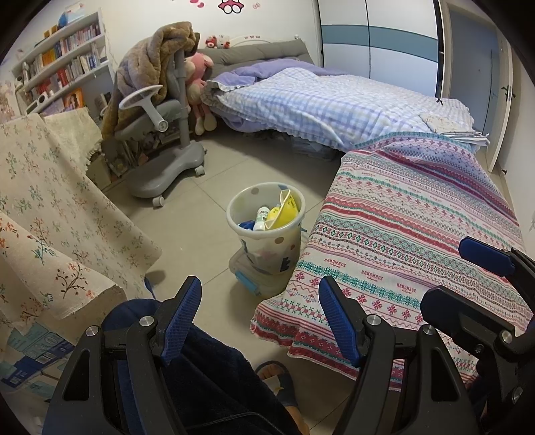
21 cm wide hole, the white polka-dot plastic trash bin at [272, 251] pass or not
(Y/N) Y
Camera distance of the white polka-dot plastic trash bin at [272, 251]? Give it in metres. approximately 0.459 m
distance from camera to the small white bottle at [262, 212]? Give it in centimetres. approximately 51.2 cm
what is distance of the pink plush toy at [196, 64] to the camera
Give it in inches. approximately 42.5 in
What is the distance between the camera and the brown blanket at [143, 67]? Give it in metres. approximately 0.602 m
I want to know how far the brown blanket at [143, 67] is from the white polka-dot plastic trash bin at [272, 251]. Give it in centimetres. approximately 90.8 cm
